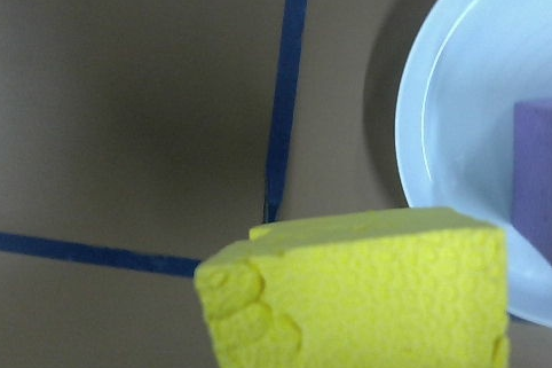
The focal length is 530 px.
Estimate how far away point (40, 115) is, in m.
0.258
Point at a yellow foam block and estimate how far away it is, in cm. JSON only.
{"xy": [359, 326], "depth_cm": 10.8}
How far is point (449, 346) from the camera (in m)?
0.109
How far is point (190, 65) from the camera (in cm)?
25.2
